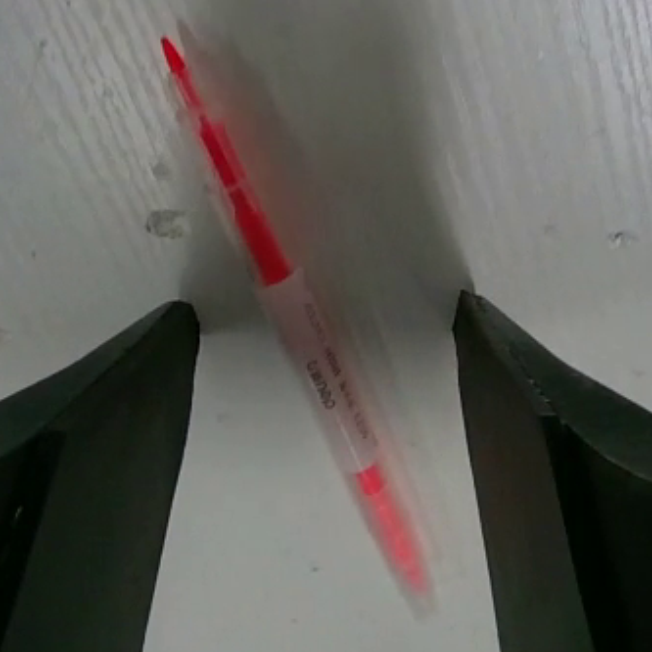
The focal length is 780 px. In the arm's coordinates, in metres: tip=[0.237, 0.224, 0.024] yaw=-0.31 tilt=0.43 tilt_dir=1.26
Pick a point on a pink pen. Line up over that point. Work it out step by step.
Pink pen: pixel (284, 294)
Spot straight below the gripper: (325, 316)
Gap right in the picture ≈ -0.007 m
Gap up in the picture ≈ 0.006 m
Picture right, in the arm's axes = (cos(yaw), sin(yaw)) = (cos(-0.31), sin(-0.31)) = (0.952, -0.305)
Picture up, in the arm's axes = (-sin(yaw), cos(yaw)) = (0.305, 0.952)
Move = gap right × picture right + gap up × picture up = -0.007 × (0.952, -0.305) + 0.006 × (0.305, 0.952) = (-0.005, 0.008) m
Goal = tip + move = (0.237, 0.224) + (-0.005, 0.008) = (0.232, 0.232) m
Distance to move = √((-0.005)² + 0.008²) = 0.009 m
Already lined up (within 0.02 m)? 0.009 < 0.02, so yes
